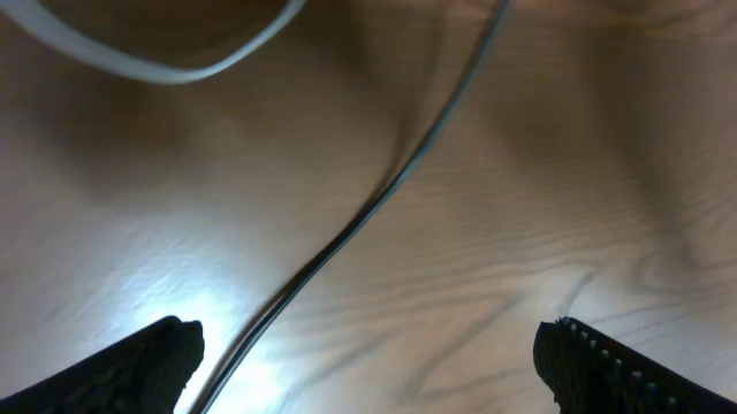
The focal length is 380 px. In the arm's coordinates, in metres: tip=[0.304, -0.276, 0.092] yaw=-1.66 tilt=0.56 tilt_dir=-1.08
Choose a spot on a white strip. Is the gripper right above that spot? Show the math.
White strip: pixel (167, 74)
Where the gripper would land: (274, 247)
Offset right in the image ≈ -0.042 m
Offset up in the image ≈ 0.077 m
Image right, in the arm's axes = (cos(yaw), sin(yaw)) = (cos(-1.66), sin(-1.66)) = (-0.089, -0.996)
Image up, in the arm's axes = (-sin(yaw), cos(yaw)) = (0.996, -0.089)
Move = offset right * image right + offset up * image up = -0.042 * (-0.089, -0.996) + 0.077 * (0.996, -0.089) = (0.080, 0.035) m
New position = tip + move = (0.304, -0.276) + (0.080, 0.035) = (0.384, -0.241) m
Length of the move = sqrt(0.080^2 + 0.035^2) = 0.087 m
Lined up (within 0.02 m)? 0.087 >= 0.02, so no
